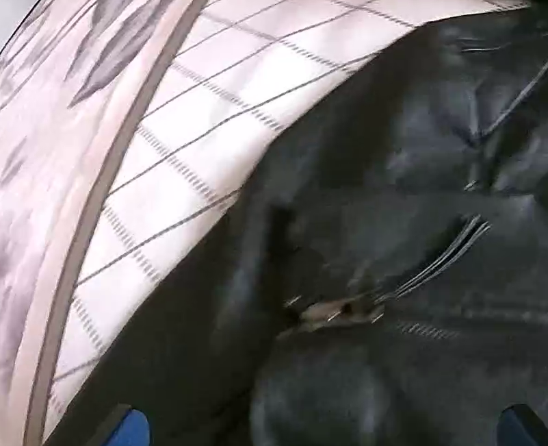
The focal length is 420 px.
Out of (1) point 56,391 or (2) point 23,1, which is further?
(2) point 23,1

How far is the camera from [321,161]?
20.0 centimetres

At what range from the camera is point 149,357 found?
0.662 feet

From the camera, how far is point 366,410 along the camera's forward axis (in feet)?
0.441

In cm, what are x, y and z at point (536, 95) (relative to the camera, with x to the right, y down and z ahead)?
(13.2, -7.1, 17.8)

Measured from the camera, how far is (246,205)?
0.209 m

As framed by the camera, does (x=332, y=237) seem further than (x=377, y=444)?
Yes

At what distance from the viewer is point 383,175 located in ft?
0.606

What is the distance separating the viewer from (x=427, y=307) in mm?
146

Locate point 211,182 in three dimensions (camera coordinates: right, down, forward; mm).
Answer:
(-38, -25, 250)

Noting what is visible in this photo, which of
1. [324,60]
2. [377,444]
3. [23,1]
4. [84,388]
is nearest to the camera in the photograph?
[377,444]

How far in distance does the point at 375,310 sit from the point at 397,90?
0.116 meters

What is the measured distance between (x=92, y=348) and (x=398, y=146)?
21.4 centimetres

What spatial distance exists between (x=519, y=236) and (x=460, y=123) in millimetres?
68

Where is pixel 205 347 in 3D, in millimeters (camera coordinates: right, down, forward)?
(-33, 57, 188)

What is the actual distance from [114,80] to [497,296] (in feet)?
1.212

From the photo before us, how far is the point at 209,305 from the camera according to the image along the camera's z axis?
19.8 cm

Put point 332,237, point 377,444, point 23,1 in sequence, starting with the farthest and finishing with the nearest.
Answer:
1. point 23,1
2. point 332,237
3. point 377,444

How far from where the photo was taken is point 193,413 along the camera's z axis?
17.5 centimetres

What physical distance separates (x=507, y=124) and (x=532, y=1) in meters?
0.124

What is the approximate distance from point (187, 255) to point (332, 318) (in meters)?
0.101

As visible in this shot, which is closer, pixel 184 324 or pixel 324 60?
pixel 184 324

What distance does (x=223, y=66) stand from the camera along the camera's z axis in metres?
0.297
